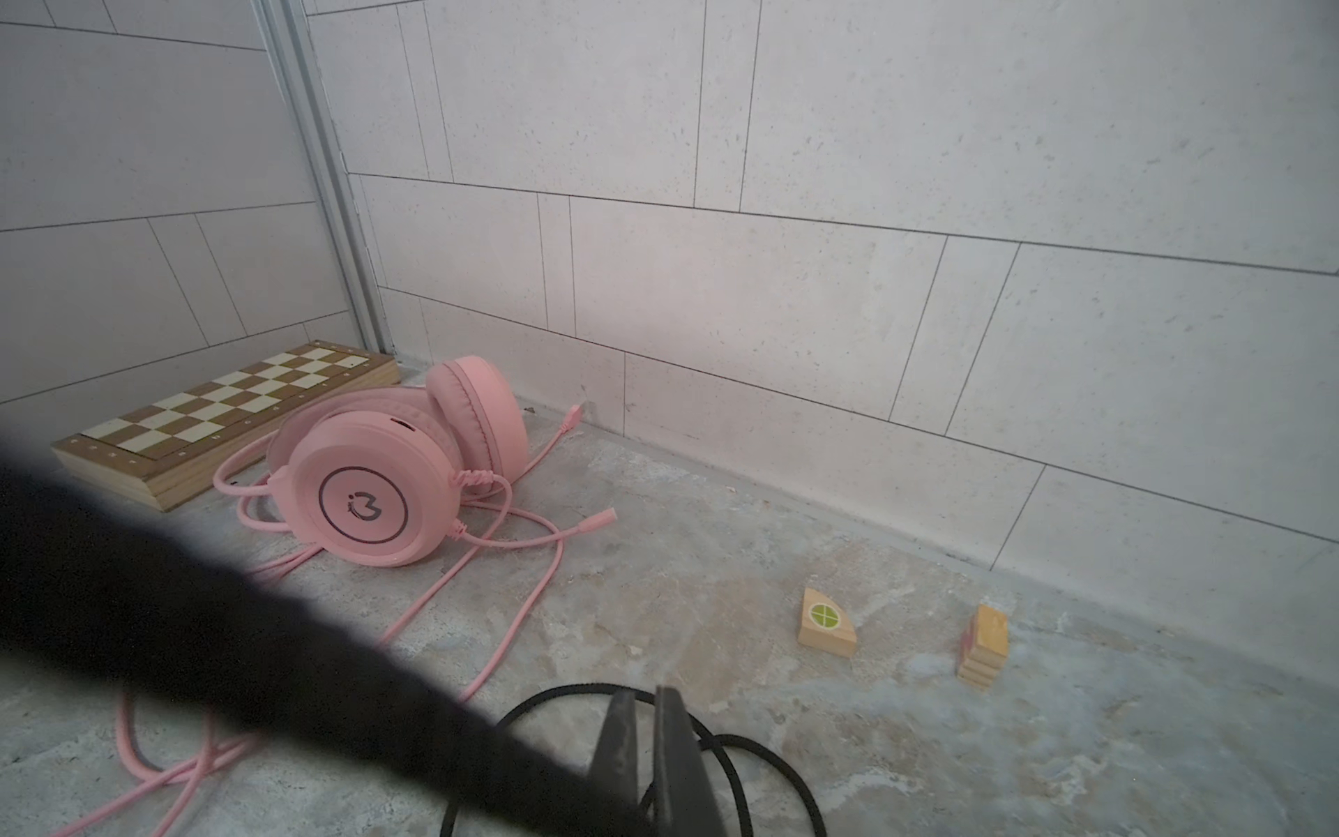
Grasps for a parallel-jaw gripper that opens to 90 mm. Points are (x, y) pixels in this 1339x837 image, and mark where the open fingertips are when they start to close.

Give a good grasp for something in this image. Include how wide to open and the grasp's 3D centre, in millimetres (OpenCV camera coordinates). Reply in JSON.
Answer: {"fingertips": [[937, 640], [1011, 673]], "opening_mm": 37, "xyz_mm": [187, 109, 267]}

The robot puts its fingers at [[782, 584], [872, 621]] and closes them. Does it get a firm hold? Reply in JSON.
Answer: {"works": false, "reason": "slips"}

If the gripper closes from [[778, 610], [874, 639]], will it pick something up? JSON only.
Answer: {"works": true}

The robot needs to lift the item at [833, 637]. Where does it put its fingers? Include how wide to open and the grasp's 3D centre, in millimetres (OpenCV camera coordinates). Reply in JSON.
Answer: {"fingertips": [[780, 606], [873, 651]], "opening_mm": 56, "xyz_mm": [109, 100, 284]}

